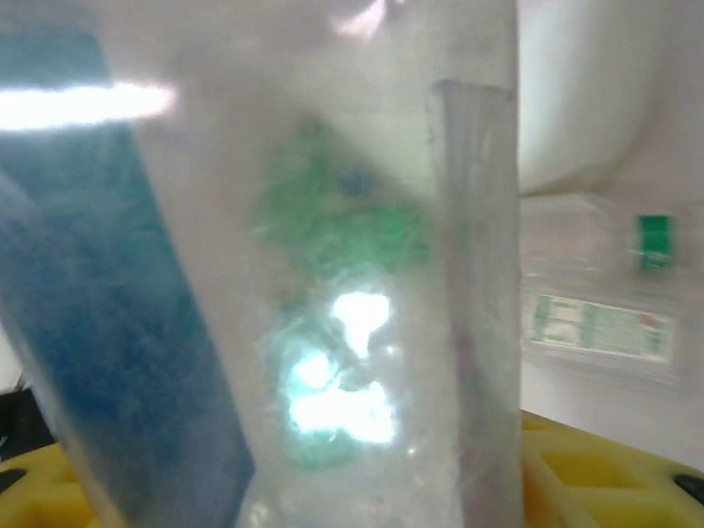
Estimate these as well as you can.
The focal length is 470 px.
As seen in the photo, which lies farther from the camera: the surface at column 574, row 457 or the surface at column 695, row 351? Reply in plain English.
Of the surface at column 574, row 457 and the surface at column 695, row 351, the one sitting further away is the surface at column 695, row 351.

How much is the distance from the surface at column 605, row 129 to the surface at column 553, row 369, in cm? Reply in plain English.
In the real scene, the surface at column 605, row 129 and the surface at column 553, row 369 are separated by 16.6 cm, point to point.

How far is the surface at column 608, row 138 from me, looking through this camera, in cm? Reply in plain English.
Seen from the camera, the surface at column 608, row 138 lies at a depth of 30.8 cm.

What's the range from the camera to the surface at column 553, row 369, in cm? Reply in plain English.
The camera's distance to the surface at column 553, row 369 comes out to 33.5 cm.

